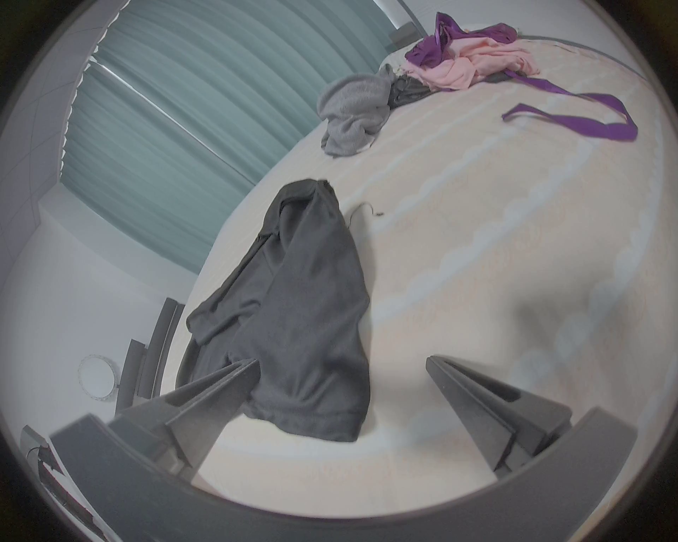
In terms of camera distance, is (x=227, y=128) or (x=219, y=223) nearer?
(x=227, y=128)

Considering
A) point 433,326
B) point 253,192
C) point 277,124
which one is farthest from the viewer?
point 277,124

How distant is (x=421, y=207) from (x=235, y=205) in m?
1.883

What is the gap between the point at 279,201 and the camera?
0.282 m

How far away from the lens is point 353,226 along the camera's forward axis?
187 mm

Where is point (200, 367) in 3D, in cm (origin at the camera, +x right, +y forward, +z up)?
(-26.7, 27.8, -18.6)

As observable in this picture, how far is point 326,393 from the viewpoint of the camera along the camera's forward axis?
0.110 metres

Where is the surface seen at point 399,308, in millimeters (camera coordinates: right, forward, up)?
(40, 115, -24)

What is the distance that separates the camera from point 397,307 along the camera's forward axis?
0.380 ft

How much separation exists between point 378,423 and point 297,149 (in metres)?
1.072

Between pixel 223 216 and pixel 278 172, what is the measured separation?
1273 mm

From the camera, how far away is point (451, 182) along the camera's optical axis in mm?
133

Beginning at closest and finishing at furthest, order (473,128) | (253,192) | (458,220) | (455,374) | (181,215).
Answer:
1. (455,374)
2. (458,220)
3. (473,128)
4. (253,192)
5. (181,215)

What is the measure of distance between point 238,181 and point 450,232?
70.40 inches

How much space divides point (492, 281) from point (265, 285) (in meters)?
0.243

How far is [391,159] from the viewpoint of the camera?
0.209 metres

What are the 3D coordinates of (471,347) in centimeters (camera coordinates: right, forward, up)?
(6.9, 7.7, -3.9)

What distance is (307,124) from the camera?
116.2 centimetres

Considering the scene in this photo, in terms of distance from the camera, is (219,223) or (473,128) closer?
(473,128)

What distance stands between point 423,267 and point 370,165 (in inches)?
7.33

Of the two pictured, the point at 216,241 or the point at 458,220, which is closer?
the point at 458,220

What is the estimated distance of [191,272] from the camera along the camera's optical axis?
2.139m

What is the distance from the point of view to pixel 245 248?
42.1cm
